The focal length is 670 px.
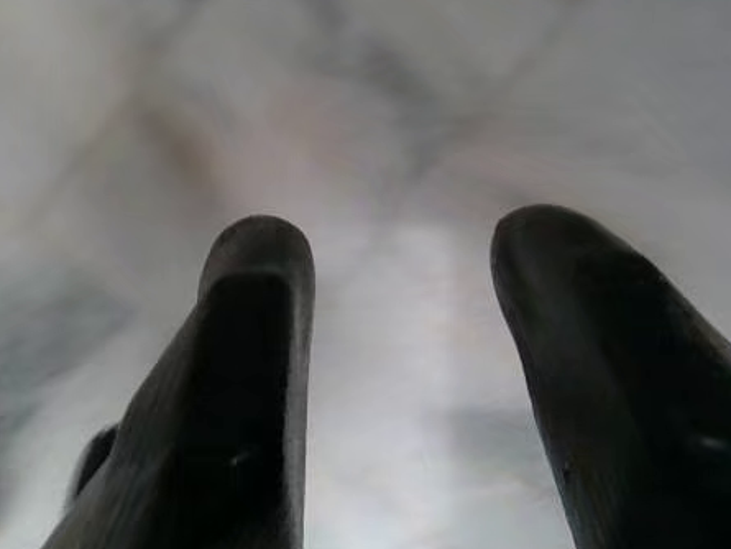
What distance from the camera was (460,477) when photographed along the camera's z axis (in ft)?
2.06

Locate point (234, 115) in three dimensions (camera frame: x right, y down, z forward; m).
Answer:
(-0.126, -0.153, 0.625)

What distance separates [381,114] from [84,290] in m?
0.33

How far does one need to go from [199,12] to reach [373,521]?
527 mm

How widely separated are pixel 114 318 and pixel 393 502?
308 mm

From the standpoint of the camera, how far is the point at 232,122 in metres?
0.62

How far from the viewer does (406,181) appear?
24.77 inches

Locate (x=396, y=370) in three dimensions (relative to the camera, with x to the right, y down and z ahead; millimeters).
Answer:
(29, 88, 627)

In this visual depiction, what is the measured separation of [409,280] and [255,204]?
161mm

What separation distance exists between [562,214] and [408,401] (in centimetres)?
54.1

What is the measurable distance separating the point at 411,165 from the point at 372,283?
4.66 inches

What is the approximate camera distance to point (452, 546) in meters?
0.63

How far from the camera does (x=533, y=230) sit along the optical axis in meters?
0.09

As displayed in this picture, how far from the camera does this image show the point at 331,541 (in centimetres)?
62.2

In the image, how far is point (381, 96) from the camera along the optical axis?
641mm

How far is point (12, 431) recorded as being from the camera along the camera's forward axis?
604 mm

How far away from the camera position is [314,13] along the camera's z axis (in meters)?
0.67

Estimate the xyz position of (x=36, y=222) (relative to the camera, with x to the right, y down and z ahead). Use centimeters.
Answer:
(-31.3, -4.9, 61.2)
